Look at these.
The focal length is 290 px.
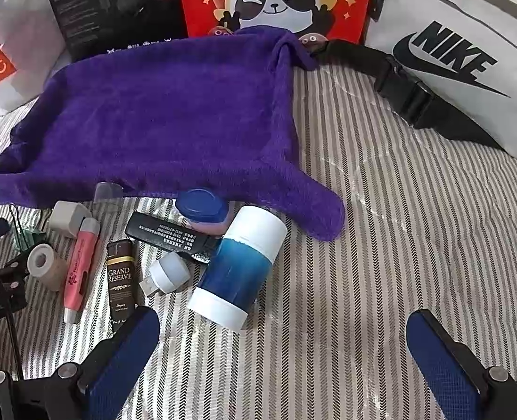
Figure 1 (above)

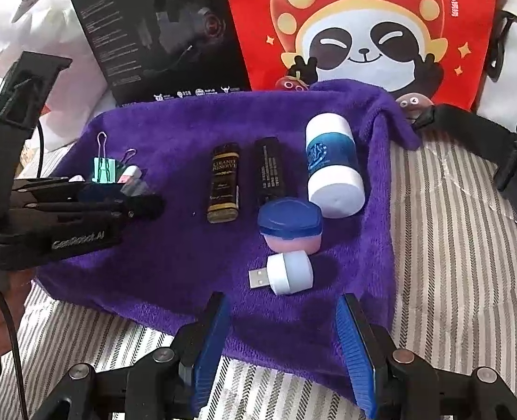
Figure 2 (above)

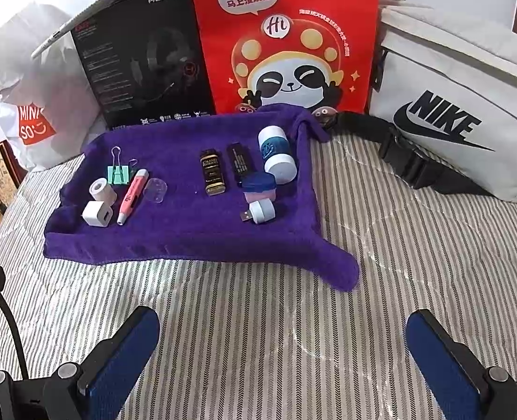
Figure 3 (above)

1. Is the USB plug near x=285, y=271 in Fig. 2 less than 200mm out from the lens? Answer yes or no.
Yes
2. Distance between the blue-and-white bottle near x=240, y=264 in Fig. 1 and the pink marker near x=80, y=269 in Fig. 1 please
134mm
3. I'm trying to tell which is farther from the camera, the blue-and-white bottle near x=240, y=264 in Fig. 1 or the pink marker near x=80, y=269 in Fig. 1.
The pink marker
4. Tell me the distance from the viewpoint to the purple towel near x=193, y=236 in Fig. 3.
268mm
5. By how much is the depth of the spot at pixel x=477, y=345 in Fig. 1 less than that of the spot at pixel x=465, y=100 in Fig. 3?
111mm
